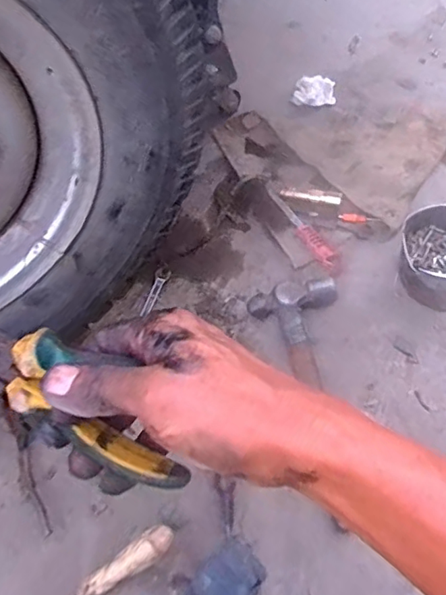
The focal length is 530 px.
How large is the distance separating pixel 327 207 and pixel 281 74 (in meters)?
0.359

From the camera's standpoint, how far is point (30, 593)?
667mm

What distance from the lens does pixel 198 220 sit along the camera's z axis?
85.9 centimetres

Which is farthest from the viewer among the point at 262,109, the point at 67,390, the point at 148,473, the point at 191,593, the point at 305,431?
the point at 262,109

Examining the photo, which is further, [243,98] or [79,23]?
[243,98]

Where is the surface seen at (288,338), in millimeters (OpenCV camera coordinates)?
(90, 52, 710)

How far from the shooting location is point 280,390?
0.839 feet

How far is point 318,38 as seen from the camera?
1.023 m

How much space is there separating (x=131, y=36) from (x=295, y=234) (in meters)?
0.453

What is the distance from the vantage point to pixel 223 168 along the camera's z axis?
900mm

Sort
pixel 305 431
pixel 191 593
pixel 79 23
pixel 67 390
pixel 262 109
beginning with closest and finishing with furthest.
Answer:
pixel 305 431, pixel 67 390, pixel 79 23, pixel 191 593, pixel 262 109

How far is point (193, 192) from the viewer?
887mm

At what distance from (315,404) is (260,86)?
861 mm

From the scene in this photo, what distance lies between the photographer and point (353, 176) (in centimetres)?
79.6

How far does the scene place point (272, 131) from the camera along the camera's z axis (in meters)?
0.915

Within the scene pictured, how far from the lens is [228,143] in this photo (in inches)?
36.06

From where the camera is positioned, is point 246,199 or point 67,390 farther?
point 246,199

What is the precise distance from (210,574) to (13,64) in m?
0.541

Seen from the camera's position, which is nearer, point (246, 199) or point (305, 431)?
point (305, 431)

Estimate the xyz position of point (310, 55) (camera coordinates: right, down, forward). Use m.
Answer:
(0.176, -0.492, 1.009)

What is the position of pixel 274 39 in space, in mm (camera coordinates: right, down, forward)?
(106, -536, 1038)

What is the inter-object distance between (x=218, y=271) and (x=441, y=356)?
0.345 m

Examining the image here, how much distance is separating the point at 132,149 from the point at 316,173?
0.454m
